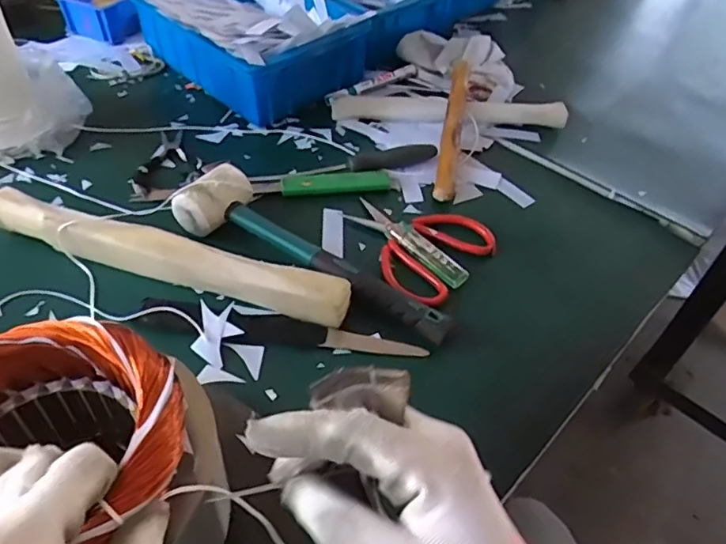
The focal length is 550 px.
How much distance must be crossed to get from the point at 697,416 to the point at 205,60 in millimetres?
1069

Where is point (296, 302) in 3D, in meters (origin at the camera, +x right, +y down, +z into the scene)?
(-0.055, 0.025, 0.454)

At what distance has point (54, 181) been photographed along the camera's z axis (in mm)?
574

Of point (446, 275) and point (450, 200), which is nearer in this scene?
point (446, 275)

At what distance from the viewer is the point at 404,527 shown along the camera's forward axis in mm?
222

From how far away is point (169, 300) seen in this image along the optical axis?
46.6cm

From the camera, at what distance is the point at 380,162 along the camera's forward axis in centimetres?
61.2

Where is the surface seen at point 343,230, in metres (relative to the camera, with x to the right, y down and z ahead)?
(-0.019, -0.042, 0.552)

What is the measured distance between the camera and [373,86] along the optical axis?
0.711 meters

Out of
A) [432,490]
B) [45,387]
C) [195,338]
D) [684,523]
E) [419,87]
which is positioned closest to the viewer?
[432,490]

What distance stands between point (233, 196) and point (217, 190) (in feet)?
0.055

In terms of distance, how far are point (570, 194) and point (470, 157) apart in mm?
118

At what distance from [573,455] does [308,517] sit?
4.229 feet

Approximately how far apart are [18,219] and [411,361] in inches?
14.58

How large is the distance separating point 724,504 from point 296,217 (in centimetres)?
119.8

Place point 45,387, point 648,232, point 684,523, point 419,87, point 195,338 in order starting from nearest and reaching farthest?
point 45,387 → point 195,338 → point 648,232 → point 419,87 → point 684,523

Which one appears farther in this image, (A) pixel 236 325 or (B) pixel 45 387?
(A) pixel 236 325

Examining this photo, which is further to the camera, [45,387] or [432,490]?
[45,387]

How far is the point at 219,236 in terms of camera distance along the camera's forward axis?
1.746 feet

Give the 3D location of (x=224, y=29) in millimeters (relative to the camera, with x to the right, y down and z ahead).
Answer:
(-156, -274, 624)

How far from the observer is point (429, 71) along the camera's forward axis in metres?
0.728

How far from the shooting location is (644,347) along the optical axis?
1361mm

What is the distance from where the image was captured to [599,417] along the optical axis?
1318 millimetres
